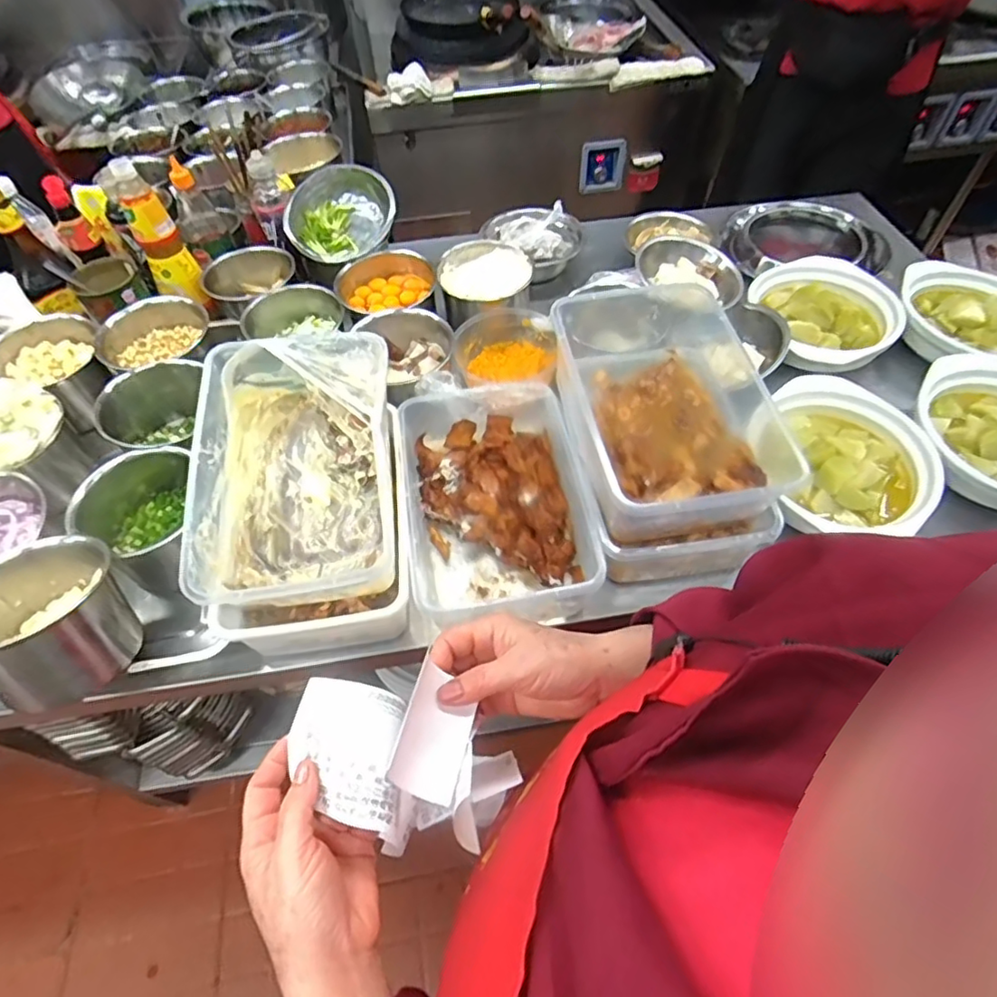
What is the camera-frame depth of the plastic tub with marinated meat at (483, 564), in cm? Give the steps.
Opposite edges: (526, 384), (526, 618)
True size across the view ~ 29.2 cm
Size in pixels = 618 - 384 = 234 px
Focal length ~ 590 px
Distance = focal length * true size / size in pixels = 590 * 29.2 / 234 = 73.6 cm
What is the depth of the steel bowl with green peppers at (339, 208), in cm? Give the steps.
Opposite edges: (284, 213), (396, 213)
True size across the view ~ 18.5 cm
Size in pixels = 396 - 284 = 112 px
Distance = focal length * true size / size in pixels = 590 * 18.5 / 112 = 97.5 cm
